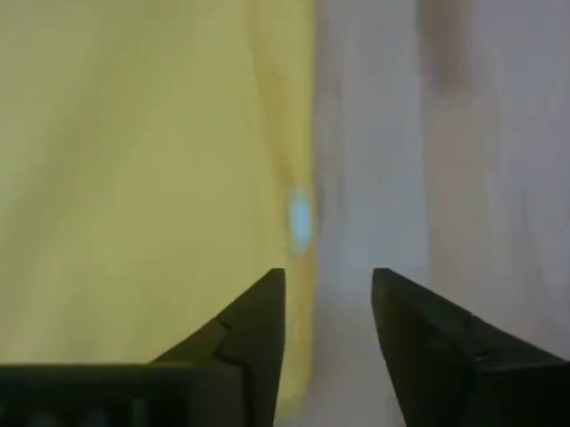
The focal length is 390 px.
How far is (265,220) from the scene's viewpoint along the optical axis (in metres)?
0.191

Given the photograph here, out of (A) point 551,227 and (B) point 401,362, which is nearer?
(B) point 401,362

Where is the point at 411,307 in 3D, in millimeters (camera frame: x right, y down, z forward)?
(26, 20, 79)

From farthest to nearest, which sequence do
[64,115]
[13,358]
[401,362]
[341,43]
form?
[341,43], [64,115], [13,358], [401,362]

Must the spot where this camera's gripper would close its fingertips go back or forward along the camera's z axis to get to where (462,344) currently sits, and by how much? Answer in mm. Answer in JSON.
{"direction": "back", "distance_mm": 46}

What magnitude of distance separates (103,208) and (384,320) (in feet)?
0.476

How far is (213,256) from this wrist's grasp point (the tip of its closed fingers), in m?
0.089

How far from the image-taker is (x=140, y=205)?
0.612 ft

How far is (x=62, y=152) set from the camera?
0.620 ft

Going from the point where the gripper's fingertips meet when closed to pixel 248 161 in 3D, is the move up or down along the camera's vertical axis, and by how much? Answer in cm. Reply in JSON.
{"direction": "up", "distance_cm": 4.5}

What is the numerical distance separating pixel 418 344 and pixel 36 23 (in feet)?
0.785

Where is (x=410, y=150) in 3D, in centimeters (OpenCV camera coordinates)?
(6.8, -3.4, 20.8)

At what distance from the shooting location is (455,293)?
191 mm

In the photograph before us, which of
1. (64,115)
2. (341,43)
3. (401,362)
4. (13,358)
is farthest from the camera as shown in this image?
(341,43)

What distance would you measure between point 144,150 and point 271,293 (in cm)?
13.6

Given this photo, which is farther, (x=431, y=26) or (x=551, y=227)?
(x=431, y=26)

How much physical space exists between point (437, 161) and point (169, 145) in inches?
5.58

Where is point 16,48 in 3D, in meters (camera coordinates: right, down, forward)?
(-0.138, -0.085, 0.200)

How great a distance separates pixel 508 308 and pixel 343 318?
8.6 centimetres

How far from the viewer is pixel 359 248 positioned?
0.629 feet

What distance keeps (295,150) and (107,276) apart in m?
0.109

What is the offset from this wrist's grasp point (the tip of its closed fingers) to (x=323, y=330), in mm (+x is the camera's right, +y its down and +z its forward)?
(5, 36, 72)

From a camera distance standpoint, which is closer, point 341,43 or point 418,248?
point 418,248

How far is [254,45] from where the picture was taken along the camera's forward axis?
0.702 feet

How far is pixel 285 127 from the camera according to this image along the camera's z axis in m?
0.204

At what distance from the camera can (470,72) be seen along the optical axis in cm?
22.3

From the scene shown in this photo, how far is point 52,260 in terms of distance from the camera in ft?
0.579
